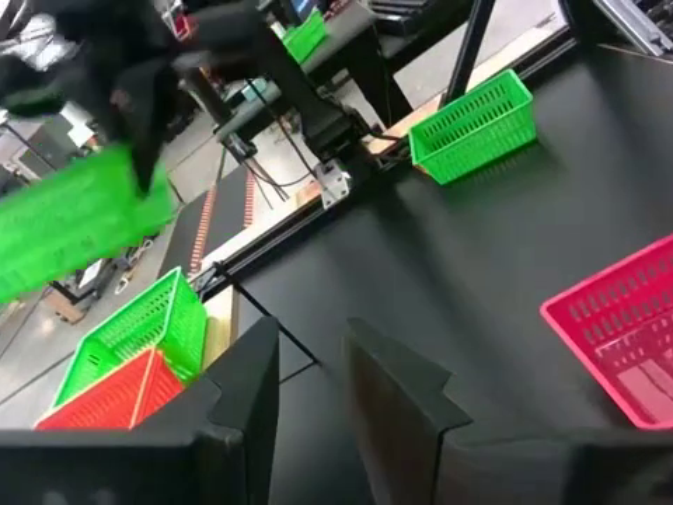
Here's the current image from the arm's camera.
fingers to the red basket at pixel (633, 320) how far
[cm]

Looks like 34.7 centimeters.

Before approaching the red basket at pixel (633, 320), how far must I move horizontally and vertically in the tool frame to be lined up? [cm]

Move the gripper 26.1 centimeters right and 10.5 centimeters down.

